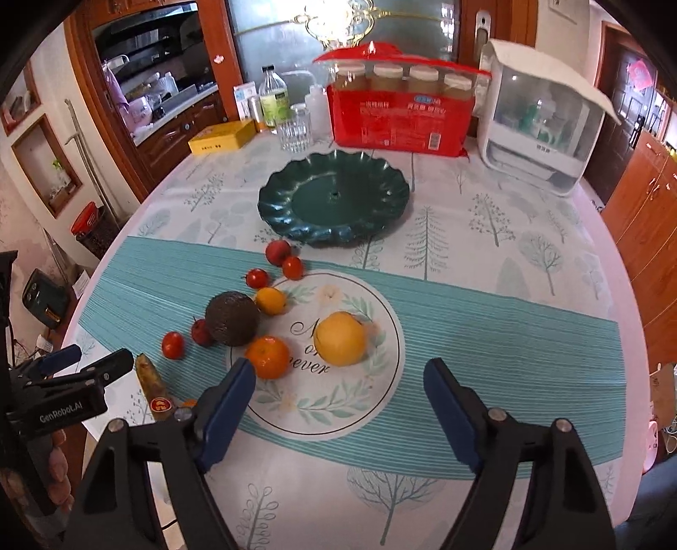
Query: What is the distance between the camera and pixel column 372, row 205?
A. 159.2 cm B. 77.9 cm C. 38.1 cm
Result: C. 38.1 cm
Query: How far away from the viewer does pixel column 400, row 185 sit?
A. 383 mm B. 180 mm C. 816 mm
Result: A. 383 mm
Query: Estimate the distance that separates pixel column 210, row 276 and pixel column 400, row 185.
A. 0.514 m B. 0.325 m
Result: B. 0.325 m
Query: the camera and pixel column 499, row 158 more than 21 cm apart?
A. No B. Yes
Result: B. Yes
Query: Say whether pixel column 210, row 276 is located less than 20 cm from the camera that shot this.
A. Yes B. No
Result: B. No
